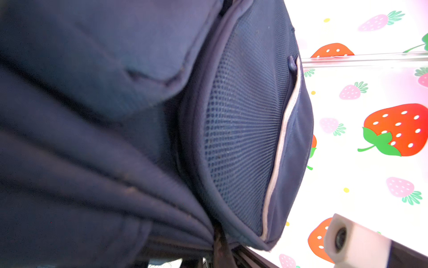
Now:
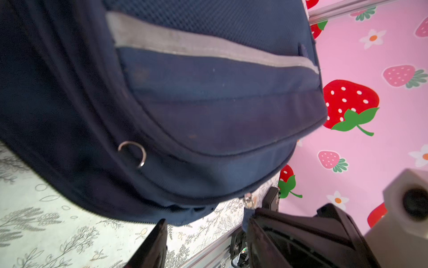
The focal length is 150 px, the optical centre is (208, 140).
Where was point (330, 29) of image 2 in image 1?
hidden
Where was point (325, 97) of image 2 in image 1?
hidden
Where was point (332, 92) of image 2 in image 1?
hidden
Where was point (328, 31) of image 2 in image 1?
hidden
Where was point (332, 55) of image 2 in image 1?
hidden
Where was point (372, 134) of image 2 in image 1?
[312, 168]
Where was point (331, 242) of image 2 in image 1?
out of view
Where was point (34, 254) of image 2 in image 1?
out of view
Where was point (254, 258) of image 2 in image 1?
on the gripper
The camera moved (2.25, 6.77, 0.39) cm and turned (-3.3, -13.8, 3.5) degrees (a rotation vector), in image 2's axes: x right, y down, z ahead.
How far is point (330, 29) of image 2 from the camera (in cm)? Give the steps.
Match in image 1: hidden, so can't triangulate
Depth: about 61.4 cm
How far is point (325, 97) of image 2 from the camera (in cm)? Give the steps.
Match in image 1: hidden, so can't triangulate
Depth: about 60.9 cm
